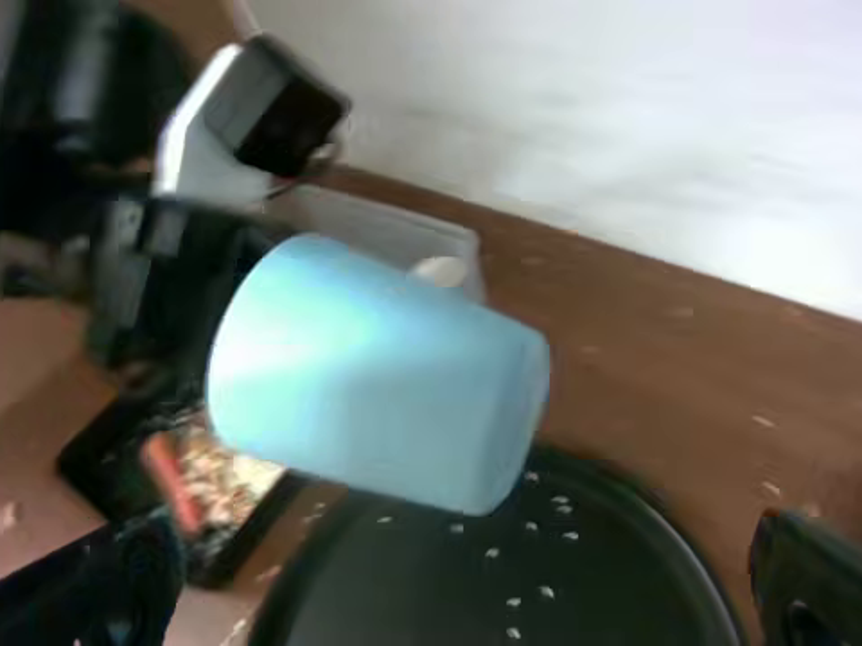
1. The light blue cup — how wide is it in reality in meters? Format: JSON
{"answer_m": 0.06}
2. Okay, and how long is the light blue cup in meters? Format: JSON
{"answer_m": 0.09}
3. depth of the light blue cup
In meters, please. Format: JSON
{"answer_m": 0.15}
